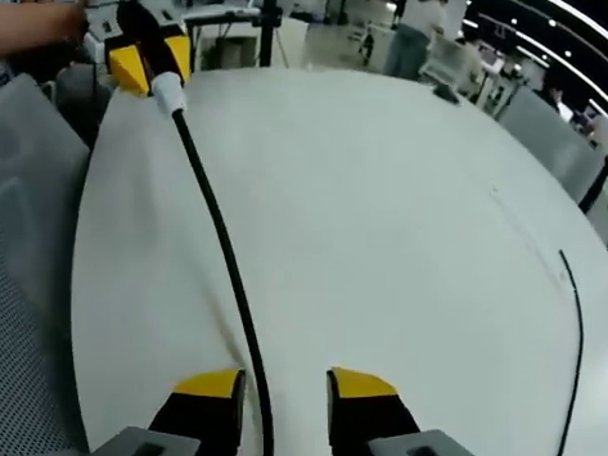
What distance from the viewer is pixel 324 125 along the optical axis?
15.97 inches

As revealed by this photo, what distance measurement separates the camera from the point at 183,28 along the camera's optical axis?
16.8cm

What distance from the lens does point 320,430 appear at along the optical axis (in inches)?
5.54

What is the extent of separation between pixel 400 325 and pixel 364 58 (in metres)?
4.801

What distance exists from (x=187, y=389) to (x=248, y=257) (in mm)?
150

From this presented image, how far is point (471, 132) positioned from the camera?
58.9cm

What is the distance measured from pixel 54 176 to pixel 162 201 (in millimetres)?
143

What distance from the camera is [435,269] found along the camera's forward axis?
0.253m

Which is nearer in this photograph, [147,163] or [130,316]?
[130,316]

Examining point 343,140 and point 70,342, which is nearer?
point 70,342

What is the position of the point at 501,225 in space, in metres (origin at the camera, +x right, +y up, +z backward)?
(0.305, 0.007, -0.336)

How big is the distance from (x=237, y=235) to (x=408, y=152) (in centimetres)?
31.3

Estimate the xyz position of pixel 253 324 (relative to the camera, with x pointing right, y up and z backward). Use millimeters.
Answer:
(-32, -64, -171)

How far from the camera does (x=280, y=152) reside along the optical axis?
0.333 metres

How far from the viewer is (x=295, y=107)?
43.7 centimetres

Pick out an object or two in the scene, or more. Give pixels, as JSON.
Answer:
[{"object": "cable", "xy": [229, 254]}]

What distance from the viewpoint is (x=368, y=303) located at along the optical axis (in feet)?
0.700

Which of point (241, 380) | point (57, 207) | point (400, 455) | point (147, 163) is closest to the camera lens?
point (400, 455)
